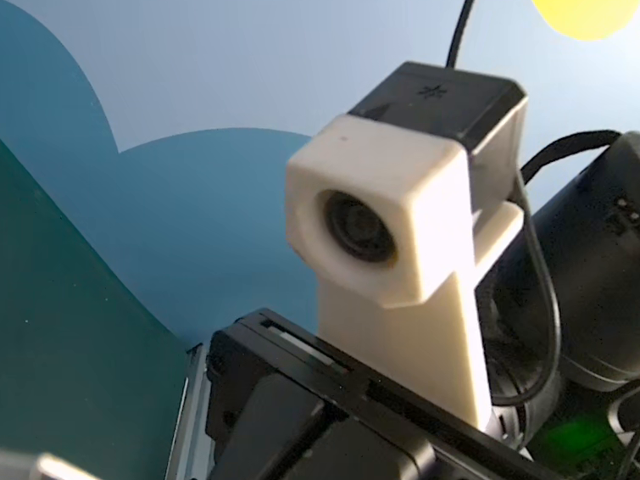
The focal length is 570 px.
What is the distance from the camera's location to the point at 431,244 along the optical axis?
12.6 centimetres

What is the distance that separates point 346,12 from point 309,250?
1.631 ft

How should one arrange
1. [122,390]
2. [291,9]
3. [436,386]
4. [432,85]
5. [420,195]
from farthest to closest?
[291,9]
[122,390]
[436,386]
[432,85]
[420,195]

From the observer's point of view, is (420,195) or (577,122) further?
(577,122)

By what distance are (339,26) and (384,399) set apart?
1.576 feet

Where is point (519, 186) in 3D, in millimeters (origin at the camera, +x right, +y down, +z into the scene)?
(45, -12, 156)

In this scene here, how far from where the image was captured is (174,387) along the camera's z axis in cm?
60.2

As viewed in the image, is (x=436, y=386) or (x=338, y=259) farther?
(x=436, y=386)

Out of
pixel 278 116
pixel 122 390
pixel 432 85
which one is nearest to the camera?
pixel 432 85

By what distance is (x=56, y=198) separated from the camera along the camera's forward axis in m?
0.62

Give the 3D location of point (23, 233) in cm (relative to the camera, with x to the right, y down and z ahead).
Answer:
(-28.2, -0.4, 49.2)

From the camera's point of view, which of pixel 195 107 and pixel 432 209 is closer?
pixel 432 209

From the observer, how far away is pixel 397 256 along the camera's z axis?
0.13 metres

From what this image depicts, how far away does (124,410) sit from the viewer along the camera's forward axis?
0.50 m

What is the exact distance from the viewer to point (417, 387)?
0.17 metres

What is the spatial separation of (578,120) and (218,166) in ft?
1.19

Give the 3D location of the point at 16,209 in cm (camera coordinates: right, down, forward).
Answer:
(-29.5, -2.6, 50.1)

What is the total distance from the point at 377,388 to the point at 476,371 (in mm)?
29

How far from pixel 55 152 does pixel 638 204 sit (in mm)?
563

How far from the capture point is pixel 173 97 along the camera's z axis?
59.6 centimetres

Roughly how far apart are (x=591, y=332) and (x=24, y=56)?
0.57 m

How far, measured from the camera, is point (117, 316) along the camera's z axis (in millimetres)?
572

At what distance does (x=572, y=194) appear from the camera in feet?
0.72
